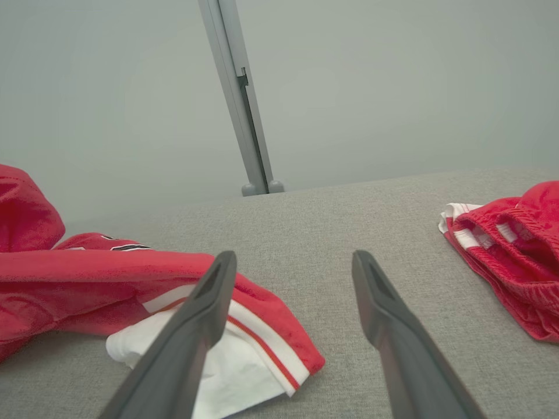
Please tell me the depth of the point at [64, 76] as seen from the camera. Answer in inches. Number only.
26.2
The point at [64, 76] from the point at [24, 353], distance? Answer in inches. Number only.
25.9
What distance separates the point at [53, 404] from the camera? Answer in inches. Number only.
7.5
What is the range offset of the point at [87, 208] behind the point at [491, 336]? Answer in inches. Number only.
26.9
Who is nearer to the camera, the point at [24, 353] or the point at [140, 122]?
point at [24, 353]
